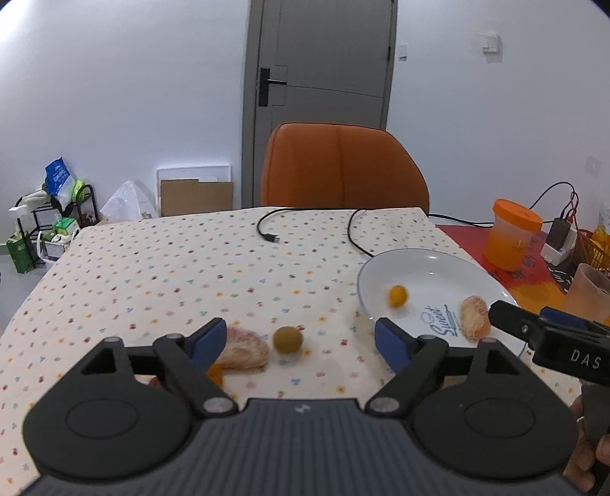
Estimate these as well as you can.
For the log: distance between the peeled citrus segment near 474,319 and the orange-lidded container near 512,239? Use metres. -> around 0.218 m
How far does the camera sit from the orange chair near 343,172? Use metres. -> around 0.677 m
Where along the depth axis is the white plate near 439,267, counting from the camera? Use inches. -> around 13.5 in
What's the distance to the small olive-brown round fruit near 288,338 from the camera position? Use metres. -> around 0.239 m
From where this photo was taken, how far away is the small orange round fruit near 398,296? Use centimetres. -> around 29.3 cm
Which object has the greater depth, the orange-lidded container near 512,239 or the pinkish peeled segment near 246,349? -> the orange-lidded container
